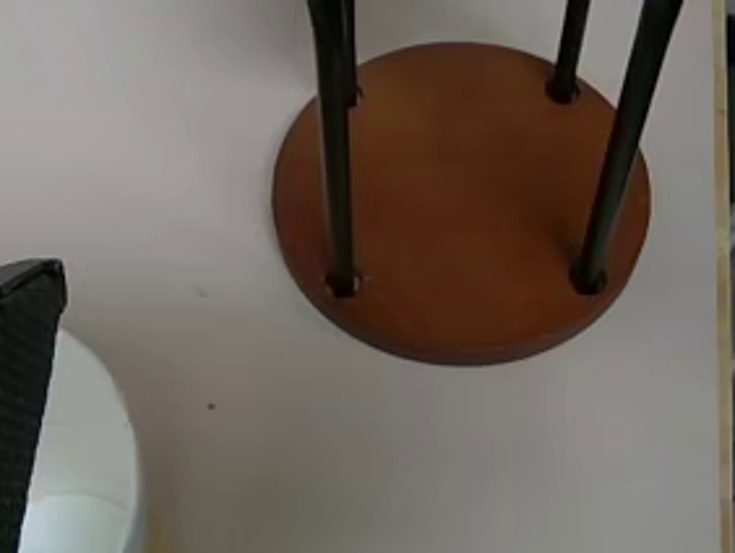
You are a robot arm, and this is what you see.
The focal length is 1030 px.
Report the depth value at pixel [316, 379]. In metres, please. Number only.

0.267

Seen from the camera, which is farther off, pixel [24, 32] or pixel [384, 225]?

pixel [24, 32]

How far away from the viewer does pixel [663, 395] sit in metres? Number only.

0.266

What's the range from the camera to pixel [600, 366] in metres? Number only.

0.269

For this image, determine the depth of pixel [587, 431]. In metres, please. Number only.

0.260

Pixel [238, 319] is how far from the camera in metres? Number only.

0.276

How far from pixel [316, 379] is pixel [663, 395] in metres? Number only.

0.087

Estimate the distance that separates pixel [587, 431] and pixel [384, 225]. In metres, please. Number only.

0.074

